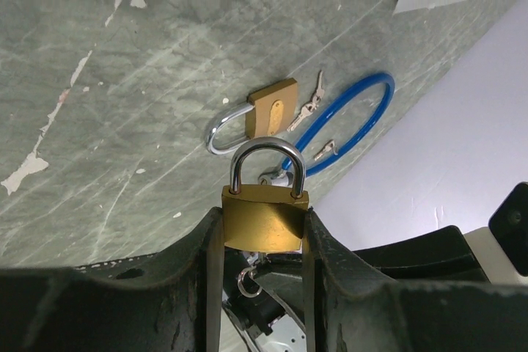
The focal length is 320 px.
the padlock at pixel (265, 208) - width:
3.6 cm
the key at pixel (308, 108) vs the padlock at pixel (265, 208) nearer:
the padlock
